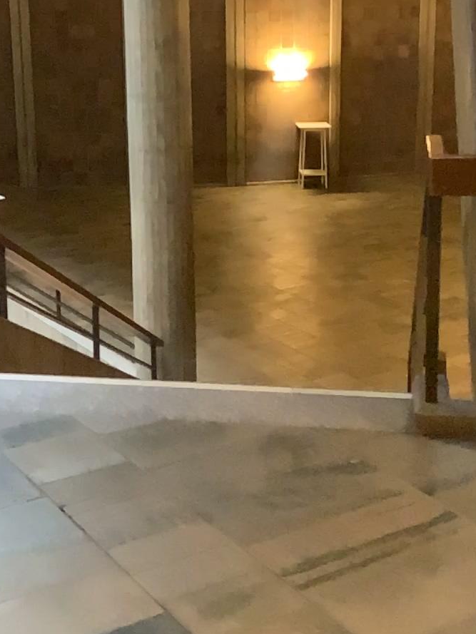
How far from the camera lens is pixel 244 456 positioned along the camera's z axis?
3.57m

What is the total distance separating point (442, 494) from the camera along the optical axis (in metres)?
3.30

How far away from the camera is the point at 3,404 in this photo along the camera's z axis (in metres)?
3.97

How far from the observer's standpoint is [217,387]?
418cm

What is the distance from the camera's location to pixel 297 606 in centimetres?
275

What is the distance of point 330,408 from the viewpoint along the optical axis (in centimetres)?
394

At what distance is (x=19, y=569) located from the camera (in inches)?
115

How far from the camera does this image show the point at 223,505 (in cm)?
325
